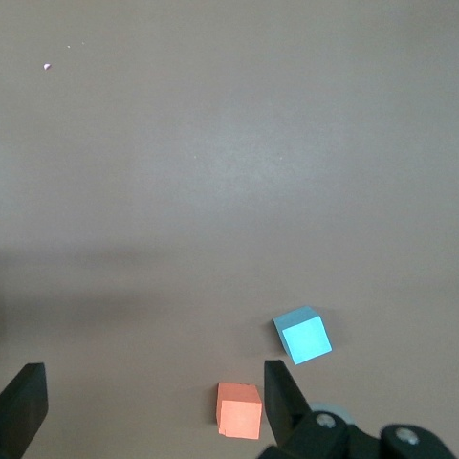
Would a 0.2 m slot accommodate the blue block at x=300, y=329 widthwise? yes
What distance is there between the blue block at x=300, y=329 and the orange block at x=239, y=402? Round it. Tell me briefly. Around 0.15 m.
